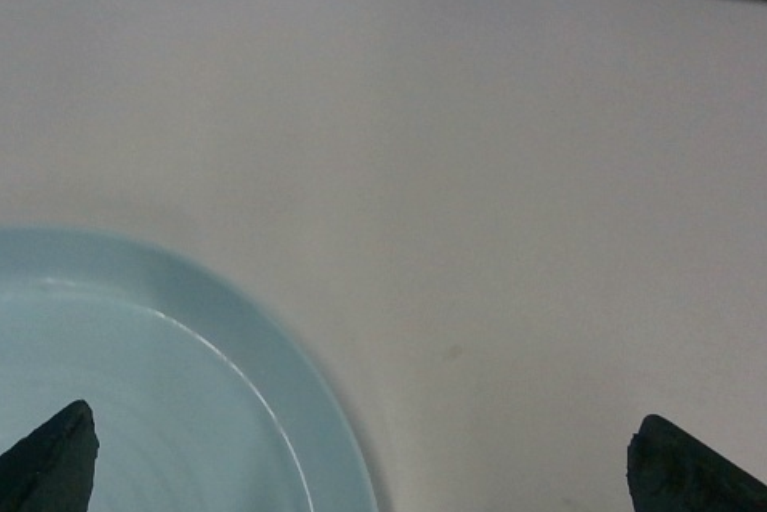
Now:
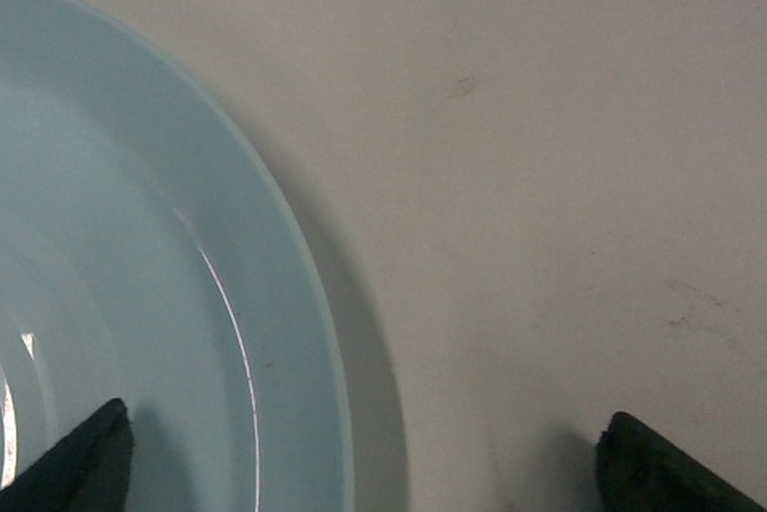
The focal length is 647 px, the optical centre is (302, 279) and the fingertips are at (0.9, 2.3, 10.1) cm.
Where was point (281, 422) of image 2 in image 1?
out of view
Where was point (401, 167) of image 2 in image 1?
[413, 406]
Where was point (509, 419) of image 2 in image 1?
out of view
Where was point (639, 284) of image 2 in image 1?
[548, 499]
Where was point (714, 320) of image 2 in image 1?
out of view
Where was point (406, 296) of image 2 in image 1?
[411, 492]
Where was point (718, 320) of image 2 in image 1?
out of view
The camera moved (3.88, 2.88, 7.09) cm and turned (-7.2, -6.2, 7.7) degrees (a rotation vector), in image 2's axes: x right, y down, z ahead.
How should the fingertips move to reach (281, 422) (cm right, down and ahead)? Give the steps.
In image 1: out of view, so can't triangulate
Depth by eye: about 10.4 cm
Right of the camera = (x - centre x) * depth / focal length = (281 - 302) * 10.4 / 647 = -0.3 cm
Down from the camera = (y - centre y) * depth / focal length = (422 - 279) * 10.4 / 647 = 2.3 cm
From the fingertips = (right, down, depth) - fingertips = (-0.3, 2.3, 10.4) - (0.9, 2.3, 10.1) = (-1.2, 0.0, 0.3) cm
If I closed now, would that point be between the fingertips? yes
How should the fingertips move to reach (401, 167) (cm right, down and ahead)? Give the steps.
In image 1: (413, 406)
Lens distortion: small
Without the rotation = (413, 406) rotated by (7.2, 6.2, -7.7) degrees = (495, 305)
Parallax in y = 305 - 167 = 138 px
Pixels from centre = 305 - 279 = 26 px
Depth = (focal length * move down - pixels from centre * move ahead) / parallax = (647 * 2.88 - 26 * 7.09) / 138 = (1863.36 - 184.34) / 138 = 1679.02 / 138 = 12.2 cm
Right of the camera = (x - centre x) * depth / focal length = (401 - 302) * 12.2 / 647 = 1.9 cm
Down from the camera = (y - centre y) * depth / focal length = (167 - 279) * 12.2 / 647 = -2.1 cm
From the fingertips = (right, down, depth) - fingertips = (1.9, -2.1, 12.2) - (0.9, 2.3, 10.1) = (1.0, -4.4, 2.1) cm
If I closed now, would that point be between the fingertips? no
